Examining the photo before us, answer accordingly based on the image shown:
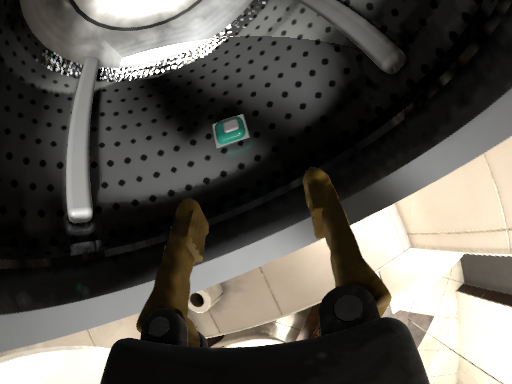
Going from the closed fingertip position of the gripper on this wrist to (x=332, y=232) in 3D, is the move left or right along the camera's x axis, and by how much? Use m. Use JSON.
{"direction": "right", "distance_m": 0.036}

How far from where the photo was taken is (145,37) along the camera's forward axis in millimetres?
249

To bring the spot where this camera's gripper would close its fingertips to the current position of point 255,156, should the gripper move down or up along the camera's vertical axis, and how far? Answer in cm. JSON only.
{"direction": "up", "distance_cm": 5.3}

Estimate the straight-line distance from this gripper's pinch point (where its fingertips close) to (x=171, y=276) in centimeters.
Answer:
7.4

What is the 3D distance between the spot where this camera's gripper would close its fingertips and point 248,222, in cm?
5.9

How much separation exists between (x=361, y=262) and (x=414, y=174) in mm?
108

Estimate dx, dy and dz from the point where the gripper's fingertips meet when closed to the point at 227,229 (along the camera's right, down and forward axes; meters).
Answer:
(-0.025, 0.029, 0.053)

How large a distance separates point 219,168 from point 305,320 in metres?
1.33

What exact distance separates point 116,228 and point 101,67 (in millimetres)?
325

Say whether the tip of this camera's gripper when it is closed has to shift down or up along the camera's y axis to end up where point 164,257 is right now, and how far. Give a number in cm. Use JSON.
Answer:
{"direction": "down", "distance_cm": 2.7}

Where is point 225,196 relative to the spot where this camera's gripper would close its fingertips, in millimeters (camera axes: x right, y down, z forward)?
(-36, -2, 111)

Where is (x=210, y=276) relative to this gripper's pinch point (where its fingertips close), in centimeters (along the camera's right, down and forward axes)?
(-3.9, 6.9, 3.0)

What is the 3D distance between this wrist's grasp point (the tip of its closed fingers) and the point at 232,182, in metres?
0.12

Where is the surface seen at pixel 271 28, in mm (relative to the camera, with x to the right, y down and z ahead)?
(25, -267, 247)

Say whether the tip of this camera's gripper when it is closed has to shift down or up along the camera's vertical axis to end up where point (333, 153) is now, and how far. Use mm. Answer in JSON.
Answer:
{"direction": "up", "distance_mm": 47}

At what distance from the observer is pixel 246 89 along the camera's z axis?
0.27 meters

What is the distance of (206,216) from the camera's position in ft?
0.69

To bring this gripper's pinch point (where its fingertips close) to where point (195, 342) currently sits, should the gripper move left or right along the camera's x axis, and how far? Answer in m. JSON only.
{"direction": "left", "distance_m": 0.021}

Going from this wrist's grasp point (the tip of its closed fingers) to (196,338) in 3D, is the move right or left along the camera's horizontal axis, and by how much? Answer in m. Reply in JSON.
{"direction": "left", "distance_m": 0.021}

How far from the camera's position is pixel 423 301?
39.07 inches
